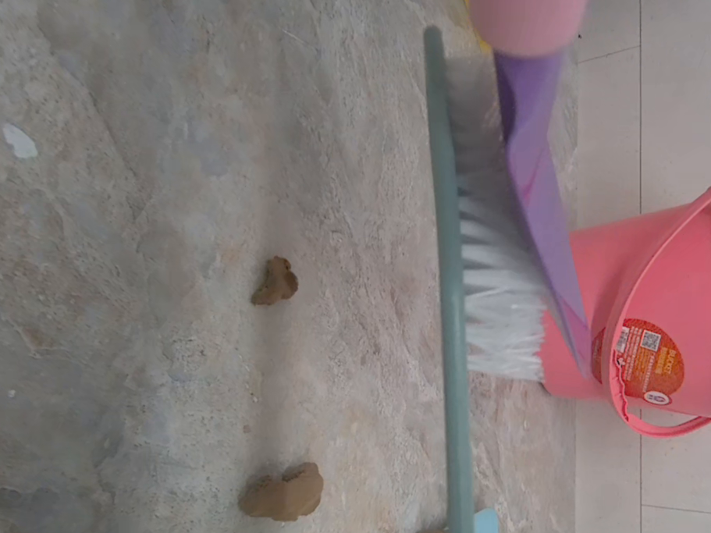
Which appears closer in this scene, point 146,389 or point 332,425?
point 146,389

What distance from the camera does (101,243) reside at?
0.654 feet

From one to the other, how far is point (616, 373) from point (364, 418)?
10.02 inches

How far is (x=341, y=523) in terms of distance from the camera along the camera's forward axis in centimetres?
26.6

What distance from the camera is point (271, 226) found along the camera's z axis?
0.257m

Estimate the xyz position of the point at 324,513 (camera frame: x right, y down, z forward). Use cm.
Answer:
(-1.5, 11.6, 25.8)

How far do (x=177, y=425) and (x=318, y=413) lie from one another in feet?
0.244

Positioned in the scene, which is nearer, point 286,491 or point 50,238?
point 50,238

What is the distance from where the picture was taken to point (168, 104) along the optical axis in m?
0.226

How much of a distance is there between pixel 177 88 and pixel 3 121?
0.063 meters

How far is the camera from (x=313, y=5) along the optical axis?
29.9 cm

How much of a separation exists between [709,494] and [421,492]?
412 mm

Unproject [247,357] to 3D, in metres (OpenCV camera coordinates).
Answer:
(-0.044, 0.038, 0.237)

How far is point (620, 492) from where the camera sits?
566mm

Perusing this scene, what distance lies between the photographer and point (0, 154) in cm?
18.2

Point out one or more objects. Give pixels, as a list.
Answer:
- brush (502, 285)

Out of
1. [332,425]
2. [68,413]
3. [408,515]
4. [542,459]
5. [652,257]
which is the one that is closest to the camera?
[68,413]

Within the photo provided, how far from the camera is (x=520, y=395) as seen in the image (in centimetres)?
45.9
